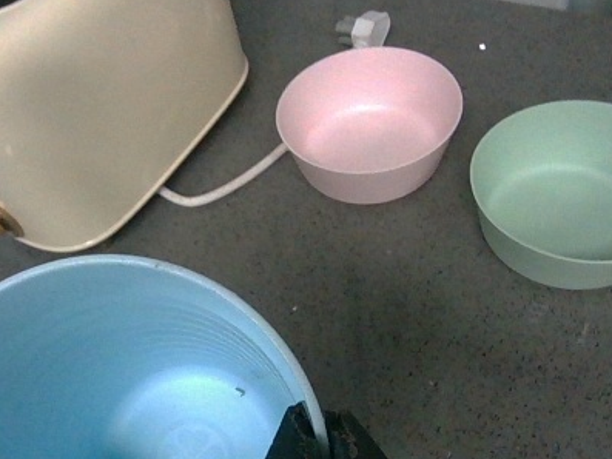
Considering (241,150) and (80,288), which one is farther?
(241,150)

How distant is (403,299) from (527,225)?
89 millimetres

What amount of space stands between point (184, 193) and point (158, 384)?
295 millimetres

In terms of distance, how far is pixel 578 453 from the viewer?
11.92 inches

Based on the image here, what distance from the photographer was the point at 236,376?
0.15m

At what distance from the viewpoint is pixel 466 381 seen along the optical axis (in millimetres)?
332

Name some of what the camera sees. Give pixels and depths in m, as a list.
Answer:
- green bowl (585,191): 0.392 m

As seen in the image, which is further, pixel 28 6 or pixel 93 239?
pixel 93 239

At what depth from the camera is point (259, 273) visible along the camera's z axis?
1.274 feet

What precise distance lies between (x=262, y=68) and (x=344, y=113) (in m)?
0.10

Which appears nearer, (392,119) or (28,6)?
(28,6)

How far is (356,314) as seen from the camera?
363 mm

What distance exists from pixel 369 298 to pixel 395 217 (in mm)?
61

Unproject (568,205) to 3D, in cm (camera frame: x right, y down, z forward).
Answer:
(15.7, -1.3, 38.7)

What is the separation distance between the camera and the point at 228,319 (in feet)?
0.36

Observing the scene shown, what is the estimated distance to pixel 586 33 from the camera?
1.609 ft

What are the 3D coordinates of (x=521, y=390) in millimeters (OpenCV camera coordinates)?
(112, 84, 325)

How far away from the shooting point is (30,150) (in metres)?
0.33
